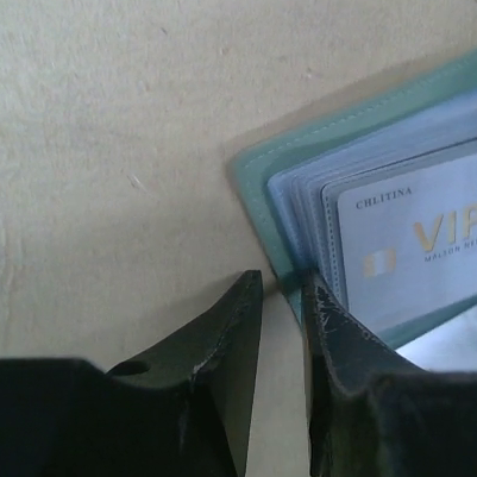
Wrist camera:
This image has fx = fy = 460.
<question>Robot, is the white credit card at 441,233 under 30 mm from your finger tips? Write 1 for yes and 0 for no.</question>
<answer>0</answer>
